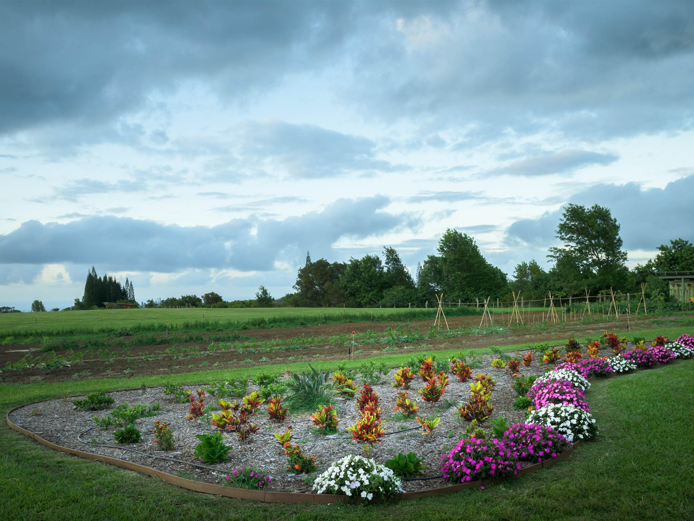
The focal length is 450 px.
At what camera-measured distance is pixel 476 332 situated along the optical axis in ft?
68.1

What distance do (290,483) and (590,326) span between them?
20.9m

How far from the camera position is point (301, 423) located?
6.73 meters

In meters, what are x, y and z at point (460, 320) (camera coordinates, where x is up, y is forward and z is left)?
(-4.01, 30.09, -7.48)

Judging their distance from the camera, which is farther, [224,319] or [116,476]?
[224,319]

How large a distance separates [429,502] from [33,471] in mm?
4302

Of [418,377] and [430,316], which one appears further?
[430,316]

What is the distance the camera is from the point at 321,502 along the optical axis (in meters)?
4.19

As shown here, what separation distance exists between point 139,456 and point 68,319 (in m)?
33.5

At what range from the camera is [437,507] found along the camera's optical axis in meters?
4.02

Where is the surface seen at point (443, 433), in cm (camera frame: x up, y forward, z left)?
(-233, 611, -130)

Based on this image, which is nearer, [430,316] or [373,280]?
[430,316]

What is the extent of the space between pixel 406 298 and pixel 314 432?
5166 cm

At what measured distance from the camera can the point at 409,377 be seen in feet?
28.1

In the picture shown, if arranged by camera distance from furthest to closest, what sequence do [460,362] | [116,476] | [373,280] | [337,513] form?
[373,280] > [460,362] > [116,476] > [337,513]

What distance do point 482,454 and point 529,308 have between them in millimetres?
22228

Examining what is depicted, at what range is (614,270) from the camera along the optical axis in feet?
150

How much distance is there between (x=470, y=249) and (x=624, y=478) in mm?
57486

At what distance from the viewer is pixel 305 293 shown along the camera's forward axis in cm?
7175

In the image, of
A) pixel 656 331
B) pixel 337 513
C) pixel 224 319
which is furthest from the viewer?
pixel 224 319

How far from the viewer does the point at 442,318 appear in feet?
110

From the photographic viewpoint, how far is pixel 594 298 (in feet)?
157

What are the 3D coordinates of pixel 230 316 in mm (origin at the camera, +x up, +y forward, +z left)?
(-4578, 36593, 9397)
